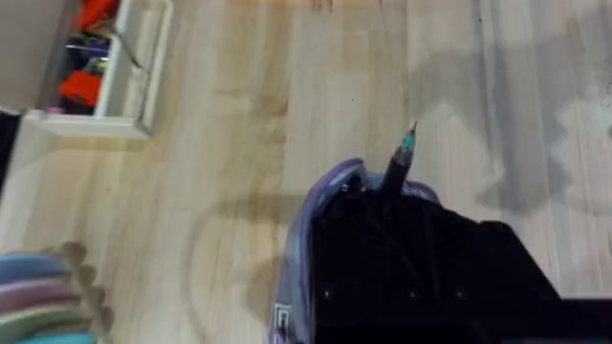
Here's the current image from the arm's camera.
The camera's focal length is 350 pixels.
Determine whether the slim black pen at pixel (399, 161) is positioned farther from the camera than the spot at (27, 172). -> no
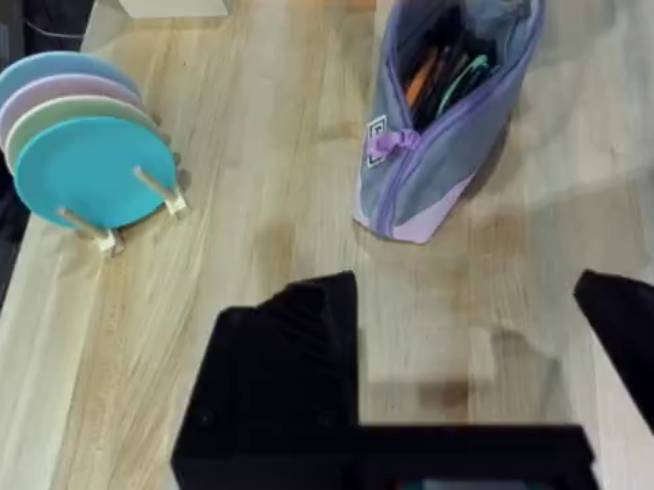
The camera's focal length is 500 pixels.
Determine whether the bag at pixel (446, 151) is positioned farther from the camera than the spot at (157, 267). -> no
